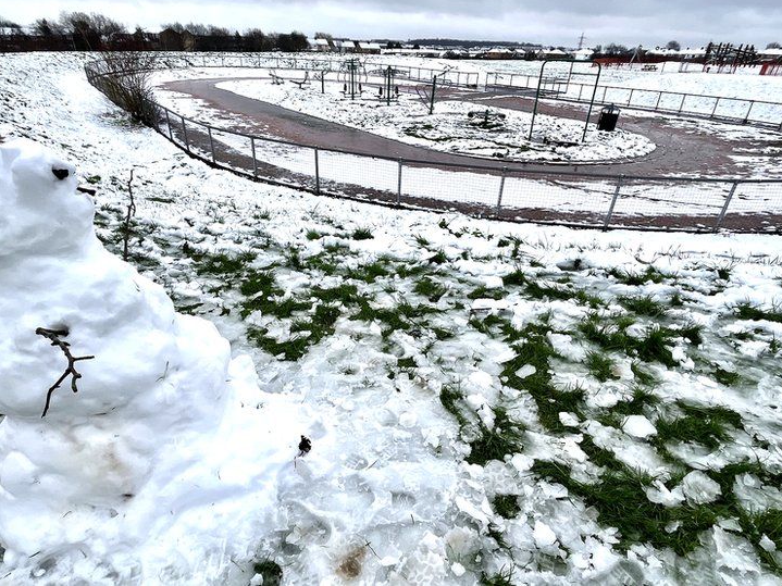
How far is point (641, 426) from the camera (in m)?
3.477
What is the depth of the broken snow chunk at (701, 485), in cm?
300.4
